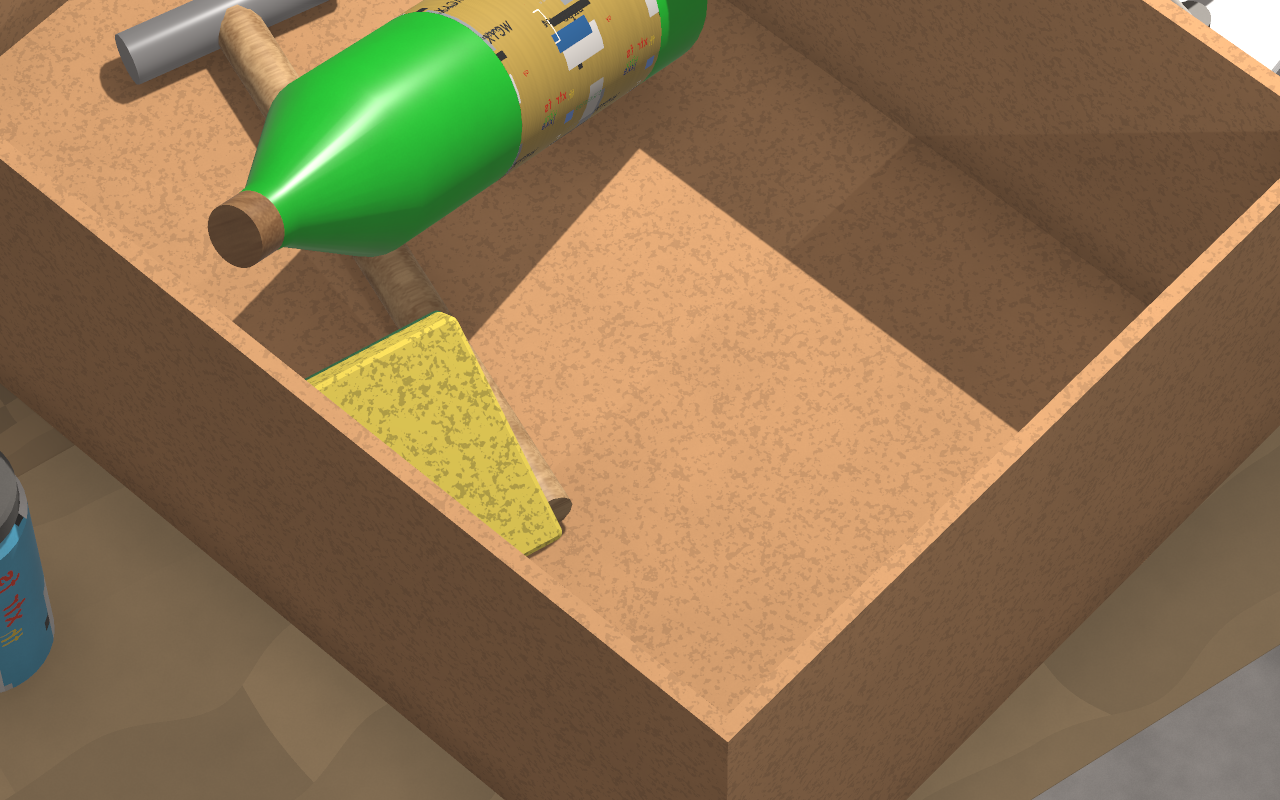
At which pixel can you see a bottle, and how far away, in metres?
(437,116), 2.176 metres

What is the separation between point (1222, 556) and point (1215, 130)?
20.6 cm

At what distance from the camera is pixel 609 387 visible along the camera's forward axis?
7.483 feet

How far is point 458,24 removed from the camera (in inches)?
87.29

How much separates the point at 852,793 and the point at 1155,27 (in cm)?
35.9

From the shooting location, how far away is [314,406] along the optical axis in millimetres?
2021

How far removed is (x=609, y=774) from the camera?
2.055 meters

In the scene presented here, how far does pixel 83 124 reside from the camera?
7.754 ft

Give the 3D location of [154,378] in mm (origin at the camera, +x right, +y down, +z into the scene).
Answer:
(-211, -9, 2133)

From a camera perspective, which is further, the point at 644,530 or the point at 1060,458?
the point at 644,530

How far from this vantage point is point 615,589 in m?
2.223

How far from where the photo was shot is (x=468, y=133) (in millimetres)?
2190

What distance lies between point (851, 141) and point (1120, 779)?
879 millimetres

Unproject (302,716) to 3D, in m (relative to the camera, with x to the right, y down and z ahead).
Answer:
(-0.151, 0.142, 2.193)

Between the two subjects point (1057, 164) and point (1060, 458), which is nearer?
point (1060, 458)

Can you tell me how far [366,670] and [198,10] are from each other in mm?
368

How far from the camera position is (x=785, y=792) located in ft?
6.660
